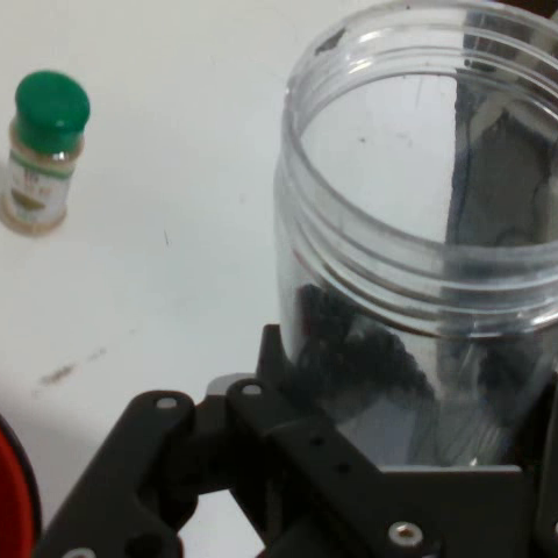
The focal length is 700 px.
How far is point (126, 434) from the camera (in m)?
0.130
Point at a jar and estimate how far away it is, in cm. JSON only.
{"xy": [47, 142], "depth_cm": 36.0}
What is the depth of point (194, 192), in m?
0.489
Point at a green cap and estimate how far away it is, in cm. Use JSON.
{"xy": [52, 104], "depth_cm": 35.4}
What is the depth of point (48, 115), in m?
0.351
